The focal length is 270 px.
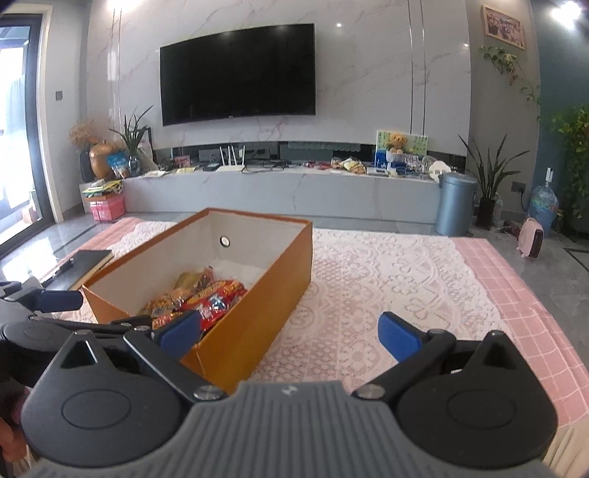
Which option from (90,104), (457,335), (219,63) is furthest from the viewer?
(90,104)

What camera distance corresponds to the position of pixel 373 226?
1710mm

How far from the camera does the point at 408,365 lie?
68mm

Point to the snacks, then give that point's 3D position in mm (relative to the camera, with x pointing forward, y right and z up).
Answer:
(206, 298), at (348, -110, -66)

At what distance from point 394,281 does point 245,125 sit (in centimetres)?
177.3

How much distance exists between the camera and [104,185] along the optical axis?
1860mm

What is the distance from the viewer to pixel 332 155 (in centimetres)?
195.4

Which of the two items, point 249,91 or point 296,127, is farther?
point 296,127

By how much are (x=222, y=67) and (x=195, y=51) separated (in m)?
0.274

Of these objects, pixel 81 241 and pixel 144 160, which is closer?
pixel 81 241

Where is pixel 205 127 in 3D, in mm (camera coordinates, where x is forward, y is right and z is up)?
(1916, -650, 931)

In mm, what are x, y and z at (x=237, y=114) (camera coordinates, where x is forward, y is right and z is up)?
(1772, -372, 947)

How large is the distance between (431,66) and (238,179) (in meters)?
1.636

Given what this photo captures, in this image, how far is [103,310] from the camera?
0.866ft

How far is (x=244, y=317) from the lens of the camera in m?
0.272

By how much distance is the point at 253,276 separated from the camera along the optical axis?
19.61 inches

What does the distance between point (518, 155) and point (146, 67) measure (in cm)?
309.5

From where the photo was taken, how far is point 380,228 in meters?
1.692

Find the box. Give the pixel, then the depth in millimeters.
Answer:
(257, 320), 302 millimeters
